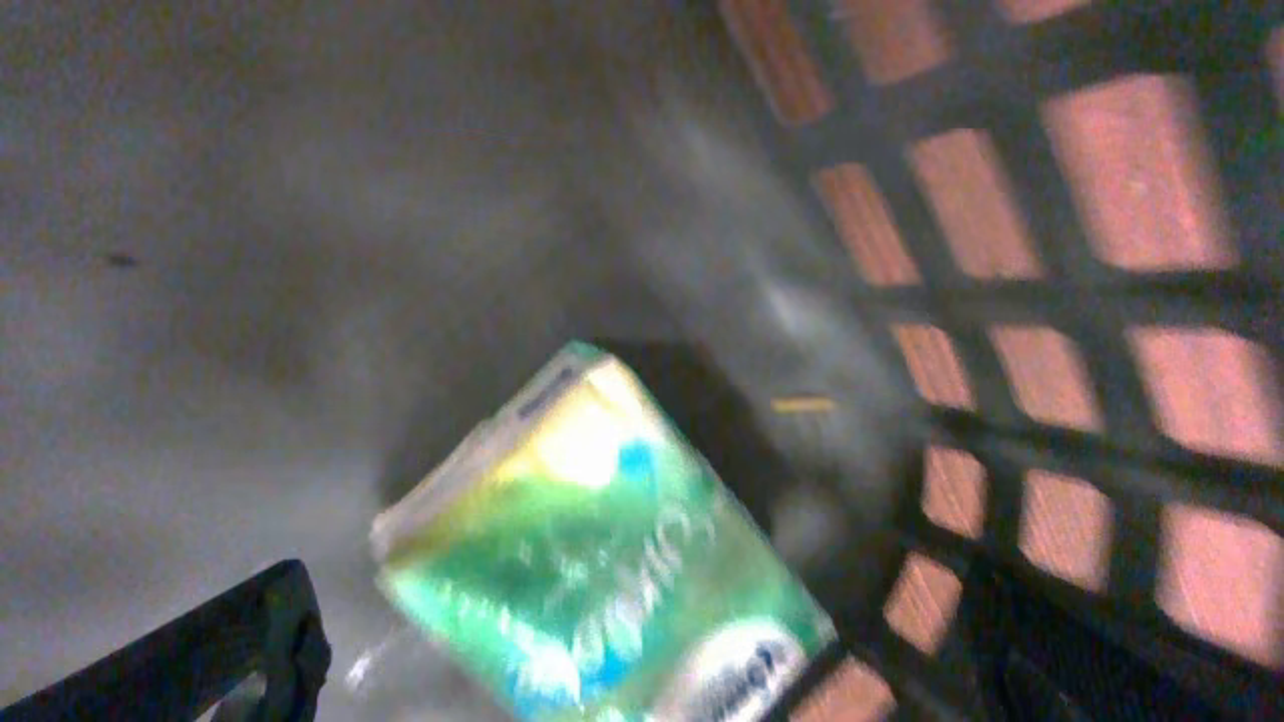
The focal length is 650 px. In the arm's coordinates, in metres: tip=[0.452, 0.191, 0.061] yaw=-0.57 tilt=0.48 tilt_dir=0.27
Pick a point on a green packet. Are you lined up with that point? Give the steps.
Green packet: pixel (582, 564)
Spot straight below the gripper: (623, 571)
Gap right in the image ≈ -0.006 m
Gap up in the image ≈ 0.002 m
Image right, in the arm's axes = (cos(yaw), sin(yaw)) = (cos(-0.57), sin(-0.57)) = (0.842, -0.540)
Image up, in the arm's axes = (-sin(yaw), cos(yaw)) = (0.540, 0.842)
Move = gap right × image right + gap up × image up = -0.006 × (0.842, -0.540) + 0.002 × (0.540, 0.842) = (-0.004, 0.005) m
Target = tip + move = (0.452, 0.191) + (-0.004, 0.005) = (0.448, 0.196) m
Length of the move = √((-0.004)² + 0.005²) = 0.006 m
Lined up (within 0.02 m)? 0.006 < 0.02, so yes
